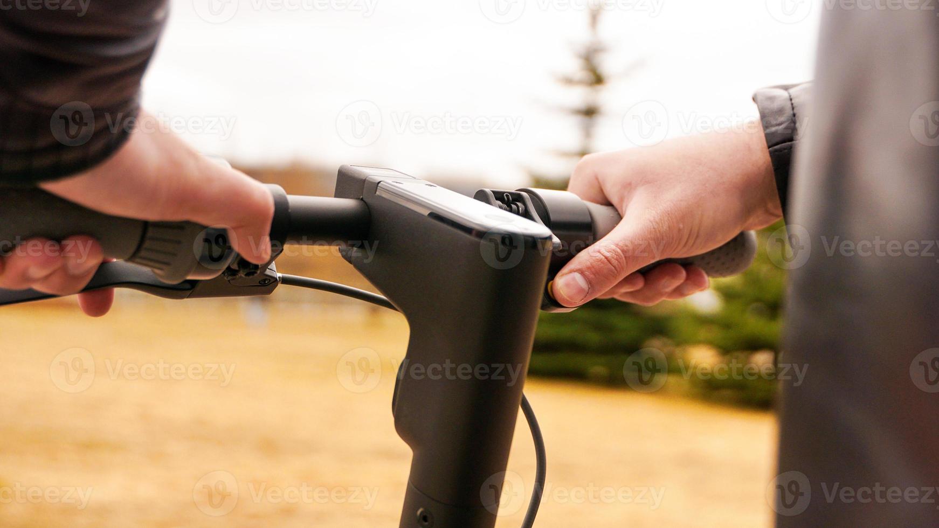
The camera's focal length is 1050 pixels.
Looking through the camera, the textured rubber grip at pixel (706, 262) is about 62.0 cm away.
